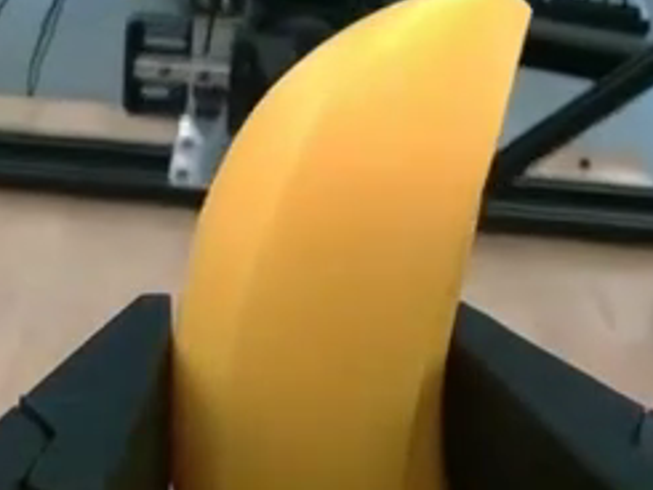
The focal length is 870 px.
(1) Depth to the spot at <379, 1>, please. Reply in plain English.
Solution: 44.9 cm from the camera.
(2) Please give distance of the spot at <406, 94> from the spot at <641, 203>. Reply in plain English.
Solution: Best guess: 71.5 cm.
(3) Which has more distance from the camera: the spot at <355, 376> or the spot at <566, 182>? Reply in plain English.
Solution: The spot at <566, 182>, it's more distant.
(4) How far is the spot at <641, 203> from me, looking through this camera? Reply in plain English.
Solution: About 75.6 cm.
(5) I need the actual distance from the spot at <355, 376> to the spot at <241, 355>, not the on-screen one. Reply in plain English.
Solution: ~1.1 cm
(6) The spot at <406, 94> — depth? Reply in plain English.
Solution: It's 8.8 cm away.
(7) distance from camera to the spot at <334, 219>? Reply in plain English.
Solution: That's 8.5 cm.
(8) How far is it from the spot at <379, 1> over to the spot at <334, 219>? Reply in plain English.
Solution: Approximately 38.6 cm.
